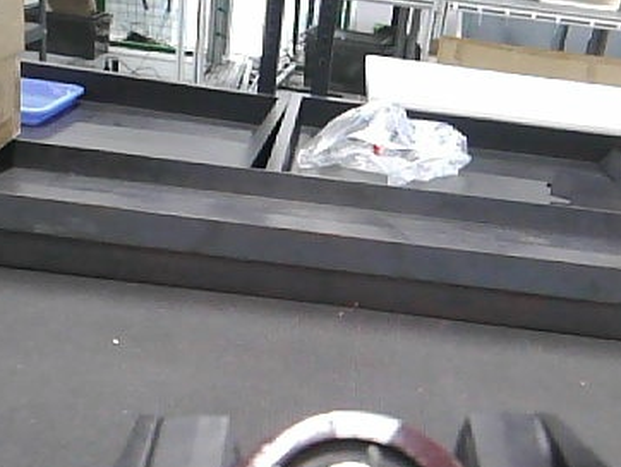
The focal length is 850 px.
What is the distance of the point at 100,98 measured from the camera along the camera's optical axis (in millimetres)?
1750

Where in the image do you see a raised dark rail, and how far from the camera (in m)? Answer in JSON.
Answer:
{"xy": [314, 248], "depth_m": 0.794}

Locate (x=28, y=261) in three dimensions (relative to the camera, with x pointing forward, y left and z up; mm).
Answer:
(823, 269, -27)

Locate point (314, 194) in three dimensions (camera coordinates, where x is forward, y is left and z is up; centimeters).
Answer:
(104.7, -0.5, 4.7)

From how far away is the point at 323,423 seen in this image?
0.317ft

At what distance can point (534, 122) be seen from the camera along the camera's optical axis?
179.6 cm

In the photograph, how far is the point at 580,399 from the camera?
706mm

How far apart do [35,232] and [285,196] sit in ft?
1.098

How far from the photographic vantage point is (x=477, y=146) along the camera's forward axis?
5.759 feet

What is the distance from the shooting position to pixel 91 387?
65.7 centimetres

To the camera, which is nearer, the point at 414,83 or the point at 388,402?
the point at 388,402

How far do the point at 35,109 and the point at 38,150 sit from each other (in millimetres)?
551

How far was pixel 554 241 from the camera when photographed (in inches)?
39.74

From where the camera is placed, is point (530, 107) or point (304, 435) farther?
point (530, 107)

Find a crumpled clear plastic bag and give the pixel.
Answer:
[381,141]

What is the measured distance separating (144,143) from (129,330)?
2.761 ft

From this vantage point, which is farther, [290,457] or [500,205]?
[500,205]

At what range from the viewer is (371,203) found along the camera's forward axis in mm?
1043

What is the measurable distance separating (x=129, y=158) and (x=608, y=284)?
1.944 feet
